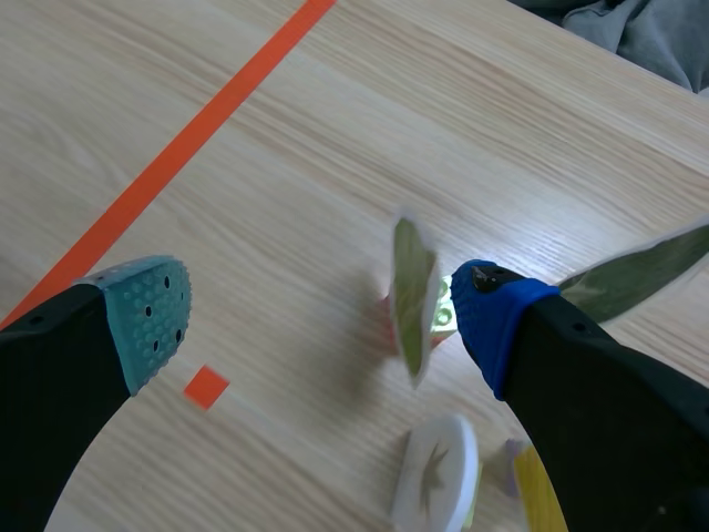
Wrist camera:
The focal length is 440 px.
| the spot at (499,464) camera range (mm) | 264 |
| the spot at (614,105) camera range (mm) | 377 |
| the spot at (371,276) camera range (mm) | 301 |
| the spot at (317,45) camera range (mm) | 366 |
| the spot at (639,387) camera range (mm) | 67 |
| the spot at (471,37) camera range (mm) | 388 |
